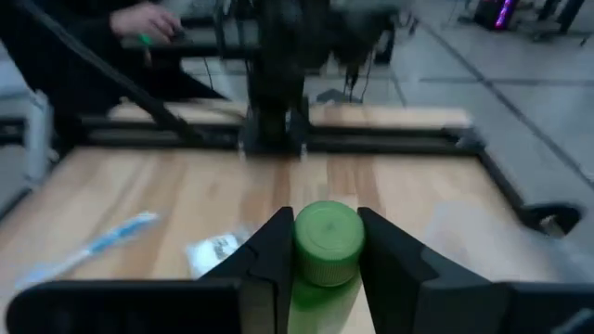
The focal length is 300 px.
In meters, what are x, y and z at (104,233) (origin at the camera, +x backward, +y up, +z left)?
(-0.404, -0.086, 0.261)

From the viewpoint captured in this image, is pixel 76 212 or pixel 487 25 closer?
pixel 76 212

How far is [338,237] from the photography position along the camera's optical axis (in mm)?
89

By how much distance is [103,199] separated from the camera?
0.451 meters

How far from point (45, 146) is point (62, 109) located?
6.7cm

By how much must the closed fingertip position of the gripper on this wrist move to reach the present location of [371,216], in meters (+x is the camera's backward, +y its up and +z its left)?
(0.013, 0.003, -0.013)

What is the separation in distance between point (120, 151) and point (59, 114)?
0.343ft

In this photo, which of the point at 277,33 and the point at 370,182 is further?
the point at 370,182

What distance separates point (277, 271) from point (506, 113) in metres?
2.871

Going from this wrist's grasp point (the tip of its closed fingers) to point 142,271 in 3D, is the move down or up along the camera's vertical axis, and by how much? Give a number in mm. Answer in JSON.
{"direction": "down", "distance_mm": 104}

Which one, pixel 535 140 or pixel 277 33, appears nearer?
pixel 277 33

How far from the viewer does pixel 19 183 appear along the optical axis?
466mm

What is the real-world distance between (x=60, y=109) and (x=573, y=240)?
0.778m

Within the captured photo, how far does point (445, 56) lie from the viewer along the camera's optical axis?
10.815ft

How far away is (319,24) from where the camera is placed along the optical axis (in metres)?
0.277

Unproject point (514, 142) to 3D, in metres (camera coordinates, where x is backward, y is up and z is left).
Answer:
(-2.084, 0.186, -1.498)

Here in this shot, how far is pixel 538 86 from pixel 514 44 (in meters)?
1.220

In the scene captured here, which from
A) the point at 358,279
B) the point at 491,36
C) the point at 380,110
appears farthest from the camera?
the point at 491,36

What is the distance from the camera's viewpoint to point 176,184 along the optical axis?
0.480m

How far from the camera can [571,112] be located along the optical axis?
241.1 cm

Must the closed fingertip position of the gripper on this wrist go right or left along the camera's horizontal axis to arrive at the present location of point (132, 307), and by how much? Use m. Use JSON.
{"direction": "left", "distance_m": 0.031}

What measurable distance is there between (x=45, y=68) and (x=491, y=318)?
614mm

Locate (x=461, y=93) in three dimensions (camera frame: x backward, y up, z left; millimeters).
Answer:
(-2623, 661, -1419)

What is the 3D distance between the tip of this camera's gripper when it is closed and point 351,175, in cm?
39.8

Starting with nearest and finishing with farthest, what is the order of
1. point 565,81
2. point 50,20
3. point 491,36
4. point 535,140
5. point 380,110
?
point 50,20 → point 380,110 → point 535,140 → point 565,81 → point 491,36

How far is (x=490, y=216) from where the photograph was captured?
0.432 m

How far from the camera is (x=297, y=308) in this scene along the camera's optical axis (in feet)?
0.333
